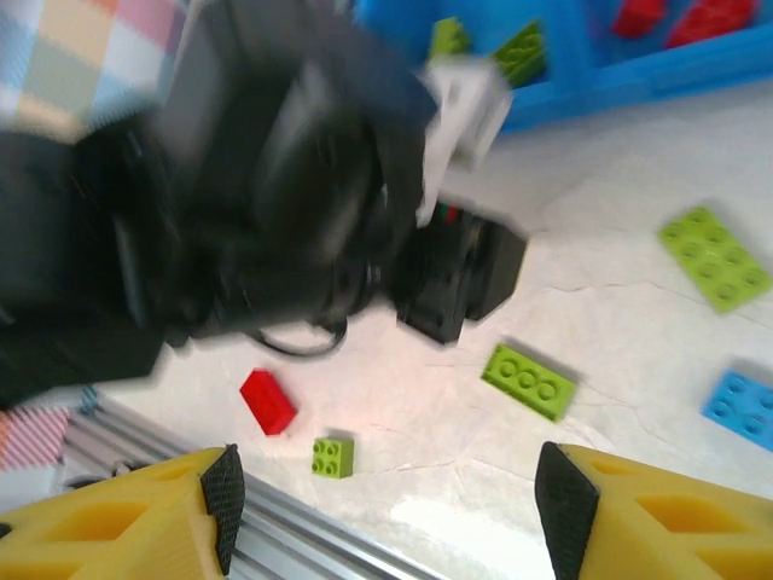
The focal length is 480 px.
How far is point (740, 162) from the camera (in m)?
0.305
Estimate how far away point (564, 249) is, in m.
0.358
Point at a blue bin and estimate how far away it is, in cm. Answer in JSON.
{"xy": [599, 71], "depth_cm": 30.7}
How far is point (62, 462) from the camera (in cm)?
72.0
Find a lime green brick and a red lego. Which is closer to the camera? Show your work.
Lime green brick: at (728, 277), depth ≈ 28.2 cm
Red lego: at (272, 410), depth ≈ 46.8 cm
Compare the depths: 28.2 < 46.8
Closer to the camera: lime green brick
